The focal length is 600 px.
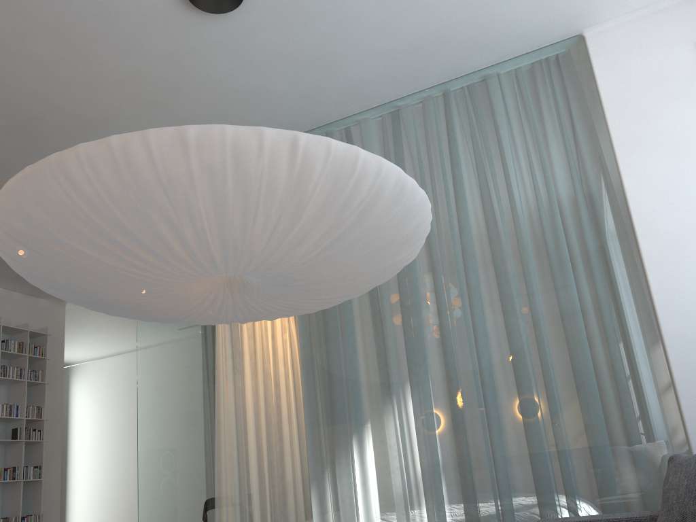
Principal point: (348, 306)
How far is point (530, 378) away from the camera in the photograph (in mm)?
2738

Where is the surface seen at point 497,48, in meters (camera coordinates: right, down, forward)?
(0.76, -1.30, 3.04)

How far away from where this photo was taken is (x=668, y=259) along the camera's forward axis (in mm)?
2610

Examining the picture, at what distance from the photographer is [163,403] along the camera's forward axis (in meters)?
3.56

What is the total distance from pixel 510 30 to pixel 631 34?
1.90ft

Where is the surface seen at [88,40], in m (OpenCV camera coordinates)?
(-1.17, -1.19, 2.70)

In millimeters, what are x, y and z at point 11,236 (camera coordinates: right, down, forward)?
(-964, -200, 1721)

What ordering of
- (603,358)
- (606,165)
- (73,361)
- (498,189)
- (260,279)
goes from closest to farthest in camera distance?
(260,279) → (603,358) → (606,165) → (498,189) → (73,361)

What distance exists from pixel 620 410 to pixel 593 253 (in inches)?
28.1

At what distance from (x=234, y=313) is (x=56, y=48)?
154 centimetres

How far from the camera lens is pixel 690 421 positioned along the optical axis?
2446 millimetres

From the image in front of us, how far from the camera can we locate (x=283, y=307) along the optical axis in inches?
91.7

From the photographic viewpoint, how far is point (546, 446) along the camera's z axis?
265cm

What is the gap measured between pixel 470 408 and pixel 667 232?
1167 millimetres

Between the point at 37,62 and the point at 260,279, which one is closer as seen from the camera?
the point at 260,279

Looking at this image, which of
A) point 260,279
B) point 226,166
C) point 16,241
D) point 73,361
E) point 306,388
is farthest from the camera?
point 73,361

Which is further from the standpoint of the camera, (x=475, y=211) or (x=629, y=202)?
(x=475, y=211)

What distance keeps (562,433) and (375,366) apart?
0.94 metres

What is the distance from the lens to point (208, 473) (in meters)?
3.33

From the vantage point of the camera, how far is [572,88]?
2.95m

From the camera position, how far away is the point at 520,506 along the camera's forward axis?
2.64m

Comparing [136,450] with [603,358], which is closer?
[603,358]

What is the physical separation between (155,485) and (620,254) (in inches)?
109
